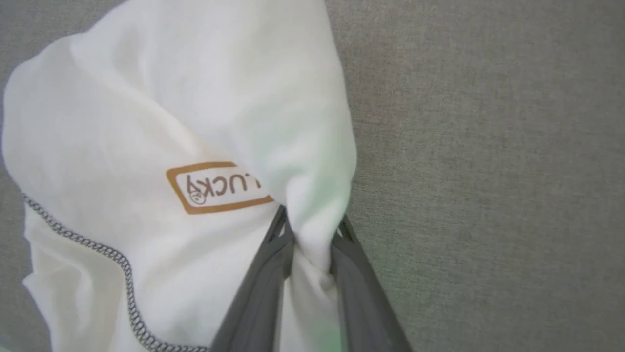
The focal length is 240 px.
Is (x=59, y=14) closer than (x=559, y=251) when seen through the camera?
No

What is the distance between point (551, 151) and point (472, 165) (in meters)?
0.046

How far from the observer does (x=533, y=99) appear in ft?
0.431

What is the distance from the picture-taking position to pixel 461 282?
124mm

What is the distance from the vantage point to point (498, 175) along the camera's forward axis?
0.418 ft

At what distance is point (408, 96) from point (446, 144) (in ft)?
0.111

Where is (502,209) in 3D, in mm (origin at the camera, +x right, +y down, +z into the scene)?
(102, 18, 126)

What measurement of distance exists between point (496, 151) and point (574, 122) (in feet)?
0.166

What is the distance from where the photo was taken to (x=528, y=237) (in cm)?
12.3

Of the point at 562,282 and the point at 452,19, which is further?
the point at 452,19

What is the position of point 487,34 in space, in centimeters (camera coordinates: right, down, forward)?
(10.5, -8.3, 13.9)

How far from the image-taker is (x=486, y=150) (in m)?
0.129

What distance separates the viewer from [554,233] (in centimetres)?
12.3

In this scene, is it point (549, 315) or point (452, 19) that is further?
point (452, 19)

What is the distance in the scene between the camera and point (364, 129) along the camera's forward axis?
0.438 feet

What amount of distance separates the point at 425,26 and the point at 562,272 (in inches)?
6.14

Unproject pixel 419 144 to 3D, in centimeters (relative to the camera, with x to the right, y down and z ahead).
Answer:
(6.0, -1.6, 13.2)

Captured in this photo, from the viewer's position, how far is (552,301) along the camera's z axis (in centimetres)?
11.9

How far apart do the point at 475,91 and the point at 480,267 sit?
0.316 feet

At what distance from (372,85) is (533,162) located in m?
0.097

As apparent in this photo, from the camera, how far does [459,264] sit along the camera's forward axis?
12.5 centimetres
